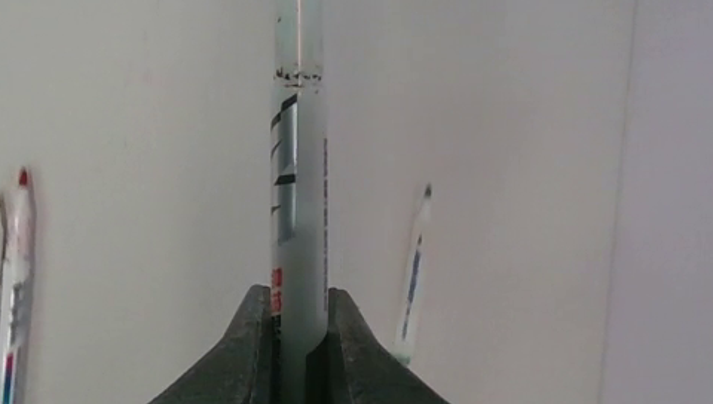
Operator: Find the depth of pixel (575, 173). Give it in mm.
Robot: 527
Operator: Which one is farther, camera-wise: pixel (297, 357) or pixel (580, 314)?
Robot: pixel (580, 314)
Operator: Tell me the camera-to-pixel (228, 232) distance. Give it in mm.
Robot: 310
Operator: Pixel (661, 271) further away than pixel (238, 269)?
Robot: Yes.
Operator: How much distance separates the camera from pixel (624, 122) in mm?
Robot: 573
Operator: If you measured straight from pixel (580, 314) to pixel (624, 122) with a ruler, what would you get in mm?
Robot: 170
